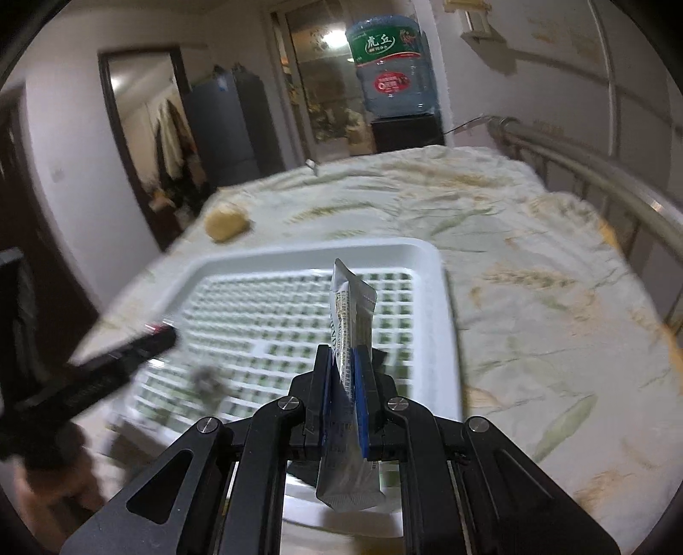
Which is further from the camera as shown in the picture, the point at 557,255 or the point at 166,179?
the point at 166,179

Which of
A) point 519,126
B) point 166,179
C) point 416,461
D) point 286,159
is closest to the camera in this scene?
point 416,461

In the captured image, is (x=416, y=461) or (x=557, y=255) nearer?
(x=416, y=461)

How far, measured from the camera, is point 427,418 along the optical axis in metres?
0.07

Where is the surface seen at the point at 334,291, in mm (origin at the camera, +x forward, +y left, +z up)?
(143, 2, -4)

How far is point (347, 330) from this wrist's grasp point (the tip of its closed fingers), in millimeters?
16

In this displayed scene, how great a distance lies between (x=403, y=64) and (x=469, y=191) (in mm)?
536

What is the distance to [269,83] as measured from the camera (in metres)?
1.78

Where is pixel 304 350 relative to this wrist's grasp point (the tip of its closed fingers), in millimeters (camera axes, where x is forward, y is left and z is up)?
(85, 30, -18)

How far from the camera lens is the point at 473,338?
0.19m

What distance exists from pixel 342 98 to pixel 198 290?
101.34 inches

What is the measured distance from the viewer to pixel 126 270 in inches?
47.90

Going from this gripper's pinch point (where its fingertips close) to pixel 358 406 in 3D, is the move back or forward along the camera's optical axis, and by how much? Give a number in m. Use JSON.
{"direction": "back", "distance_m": 0.048}

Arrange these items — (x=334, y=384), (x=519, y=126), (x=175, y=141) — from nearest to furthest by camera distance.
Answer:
1. (x=334, y=384)
2. (x=519, y=126)
3. (x=175, y=141)

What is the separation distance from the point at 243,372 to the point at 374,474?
15.5cm

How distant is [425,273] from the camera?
0.785 ft

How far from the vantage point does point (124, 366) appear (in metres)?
0.10

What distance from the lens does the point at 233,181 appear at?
6.263 ft

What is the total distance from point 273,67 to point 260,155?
943mm

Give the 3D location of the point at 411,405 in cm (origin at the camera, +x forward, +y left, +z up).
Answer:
(7.7, -2.4, -3.9)

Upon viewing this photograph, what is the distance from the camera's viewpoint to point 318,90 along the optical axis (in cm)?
207.3

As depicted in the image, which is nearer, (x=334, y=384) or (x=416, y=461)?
(x=416, y=461)

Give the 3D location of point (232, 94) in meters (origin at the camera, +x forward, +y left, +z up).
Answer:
(1.421, 0.778, 1.382)

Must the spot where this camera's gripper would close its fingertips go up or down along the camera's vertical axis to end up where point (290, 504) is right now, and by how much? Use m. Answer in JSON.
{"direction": "down", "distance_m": 0.078}

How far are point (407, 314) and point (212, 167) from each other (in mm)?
2220

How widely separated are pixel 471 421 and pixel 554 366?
154 millimetres

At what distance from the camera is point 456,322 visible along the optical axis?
20.5 cm
